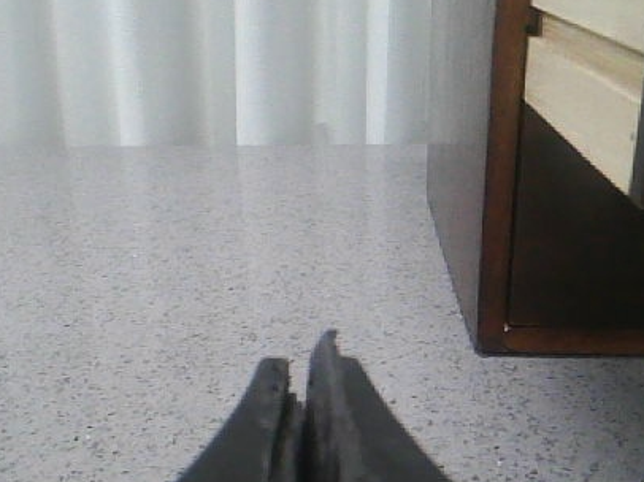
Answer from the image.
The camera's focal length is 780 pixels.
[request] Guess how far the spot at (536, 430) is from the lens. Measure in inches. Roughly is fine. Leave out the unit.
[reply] 12
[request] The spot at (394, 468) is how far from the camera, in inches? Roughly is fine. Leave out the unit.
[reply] 3
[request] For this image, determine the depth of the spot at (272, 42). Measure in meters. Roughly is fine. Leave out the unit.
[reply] 0.73
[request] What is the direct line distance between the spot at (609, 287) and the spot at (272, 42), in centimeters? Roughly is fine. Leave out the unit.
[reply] 48
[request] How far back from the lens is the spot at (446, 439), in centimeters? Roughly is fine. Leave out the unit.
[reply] 29
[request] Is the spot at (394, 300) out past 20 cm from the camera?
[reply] Yes.
